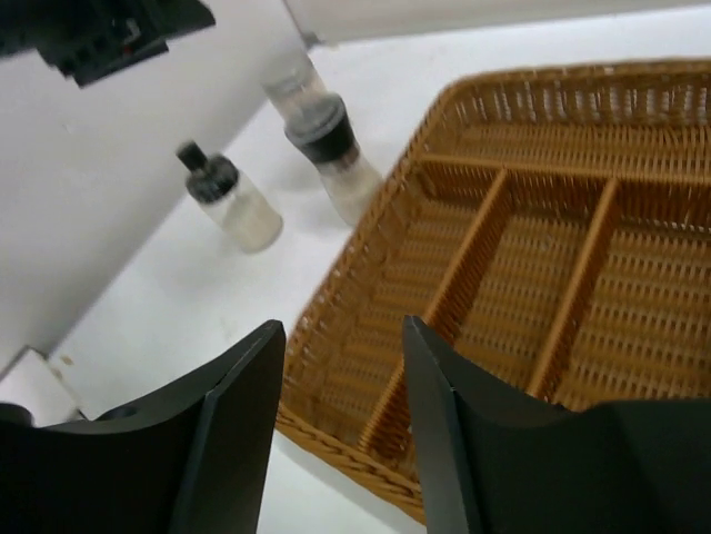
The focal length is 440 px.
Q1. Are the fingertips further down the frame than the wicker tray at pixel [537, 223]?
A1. yep

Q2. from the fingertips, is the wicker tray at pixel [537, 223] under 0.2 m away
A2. nope

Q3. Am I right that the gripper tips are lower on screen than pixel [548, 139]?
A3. yep

